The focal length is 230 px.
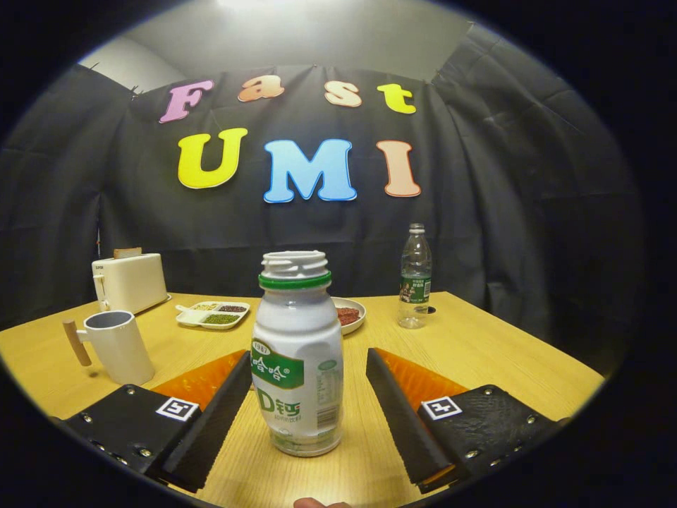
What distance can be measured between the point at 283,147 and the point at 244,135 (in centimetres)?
20.0

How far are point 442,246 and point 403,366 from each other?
89.4 centimetres

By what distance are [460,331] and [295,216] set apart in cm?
69.9

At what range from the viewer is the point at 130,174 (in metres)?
0.746

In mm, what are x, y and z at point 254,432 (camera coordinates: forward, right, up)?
(143, -72, -194)

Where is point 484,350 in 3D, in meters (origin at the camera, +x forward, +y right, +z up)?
(0.301, 0.252, -0.179)

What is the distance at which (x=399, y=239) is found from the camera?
89.7 centimetres

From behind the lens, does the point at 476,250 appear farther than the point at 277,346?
Yes

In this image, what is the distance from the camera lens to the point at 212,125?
0.801 m

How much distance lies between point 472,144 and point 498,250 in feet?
1.899

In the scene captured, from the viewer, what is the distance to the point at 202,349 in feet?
0.991

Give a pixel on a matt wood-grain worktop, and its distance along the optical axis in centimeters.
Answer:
[491,345], 31.3 centimeters

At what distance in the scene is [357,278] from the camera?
879 millimetres

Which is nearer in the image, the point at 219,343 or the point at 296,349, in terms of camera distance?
the point at 296,349

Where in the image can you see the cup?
[119,345]

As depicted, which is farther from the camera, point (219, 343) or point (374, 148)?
point (374, 148)

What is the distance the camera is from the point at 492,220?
0.838 meters

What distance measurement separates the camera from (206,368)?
0.326ft

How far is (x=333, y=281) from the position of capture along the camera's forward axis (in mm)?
869
